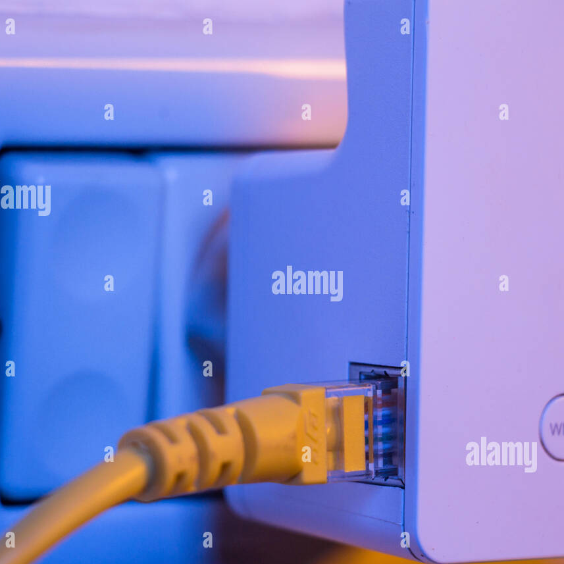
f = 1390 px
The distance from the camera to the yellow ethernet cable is 0.159 metres.
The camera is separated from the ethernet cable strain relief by 0.160 metres.
